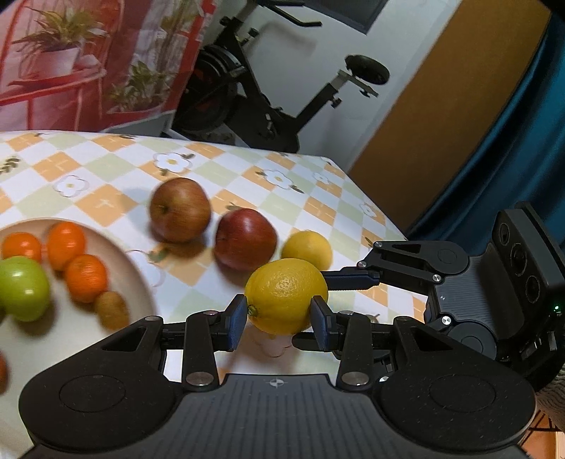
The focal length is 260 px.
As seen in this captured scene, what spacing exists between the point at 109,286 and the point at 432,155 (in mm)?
924

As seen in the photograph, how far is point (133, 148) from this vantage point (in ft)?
1.074

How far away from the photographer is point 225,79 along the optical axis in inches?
41.62

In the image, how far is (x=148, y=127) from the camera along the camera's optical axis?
1.037 m

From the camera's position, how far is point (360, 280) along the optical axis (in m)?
0.200

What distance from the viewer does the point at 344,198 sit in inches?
19.54

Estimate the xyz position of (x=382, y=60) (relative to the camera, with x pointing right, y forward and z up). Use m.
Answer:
(0.541, 1.049, 0.912)

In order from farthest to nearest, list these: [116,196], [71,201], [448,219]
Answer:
[448,219] > [116,196] > [71,201]

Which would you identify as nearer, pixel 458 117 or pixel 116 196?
pixel 116 196

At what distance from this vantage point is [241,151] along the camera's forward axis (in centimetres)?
45.8

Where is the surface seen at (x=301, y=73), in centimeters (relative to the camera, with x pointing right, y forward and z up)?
(12.5, 121.4, 88.2)

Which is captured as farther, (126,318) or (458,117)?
(458,117)

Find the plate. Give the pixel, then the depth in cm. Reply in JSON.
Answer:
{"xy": [141, 282], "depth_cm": 17.5}

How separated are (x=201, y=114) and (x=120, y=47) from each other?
0.646 metres

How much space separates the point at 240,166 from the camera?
1.354 feet

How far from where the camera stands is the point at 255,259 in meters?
0.233

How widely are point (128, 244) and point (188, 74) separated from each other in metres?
1.148

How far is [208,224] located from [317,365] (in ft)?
0.547
